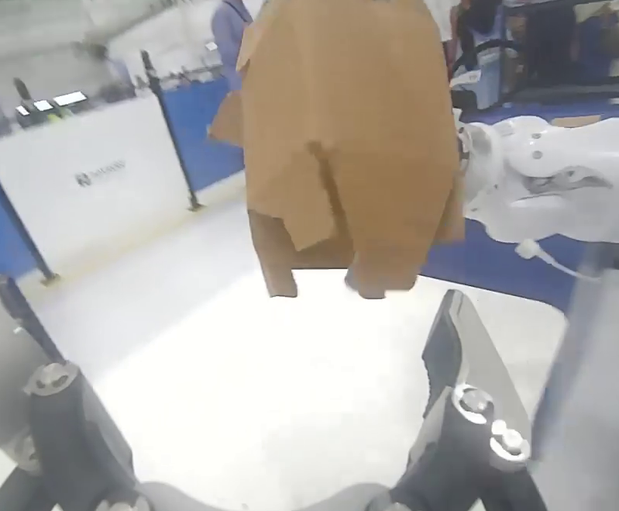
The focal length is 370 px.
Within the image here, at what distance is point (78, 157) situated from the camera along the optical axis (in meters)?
2.661

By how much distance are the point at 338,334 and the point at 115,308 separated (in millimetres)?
2041

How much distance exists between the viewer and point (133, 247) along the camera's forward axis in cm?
301.5

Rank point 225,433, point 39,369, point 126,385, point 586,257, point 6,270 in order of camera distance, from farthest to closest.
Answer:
1. point 6,270
2. point 586,257
3. point 126,385
4. point 225,433
5. point 39,369

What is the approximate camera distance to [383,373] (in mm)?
544

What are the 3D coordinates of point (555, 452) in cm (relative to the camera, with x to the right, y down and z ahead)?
(69.8, 55.8, 106.8)

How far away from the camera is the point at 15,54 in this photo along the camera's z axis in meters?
4.050

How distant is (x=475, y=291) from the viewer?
2.221 feet

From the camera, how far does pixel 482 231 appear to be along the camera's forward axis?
2.556 ft

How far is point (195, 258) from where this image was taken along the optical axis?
2601mm

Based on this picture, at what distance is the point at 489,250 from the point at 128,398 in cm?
73.6

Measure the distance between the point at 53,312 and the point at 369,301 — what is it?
2468 millimetres

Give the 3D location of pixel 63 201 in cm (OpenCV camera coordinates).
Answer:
(-189.3, -42.8, 266.1)

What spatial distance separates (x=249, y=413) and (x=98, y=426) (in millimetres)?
488

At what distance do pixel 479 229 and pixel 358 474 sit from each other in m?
0.549

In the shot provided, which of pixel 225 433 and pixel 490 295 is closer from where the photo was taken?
pixel 225 433

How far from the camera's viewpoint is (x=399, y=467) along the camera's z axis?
16.39 inches

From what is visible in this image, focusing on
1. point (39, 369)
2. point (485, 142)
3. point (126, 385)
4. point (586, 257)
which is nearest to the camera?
point (39, 369)

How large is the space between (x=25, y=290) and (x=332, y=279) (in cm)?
288.9

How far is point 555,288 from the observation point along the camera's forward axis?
73.9cm

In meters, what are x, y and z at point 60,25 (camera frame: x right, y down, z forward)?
(-3.104, -2.912, 4.313)

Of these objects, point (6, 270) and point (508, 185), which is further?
point (6, 270)

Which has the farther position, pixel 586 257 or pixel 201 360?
pixel 586 257
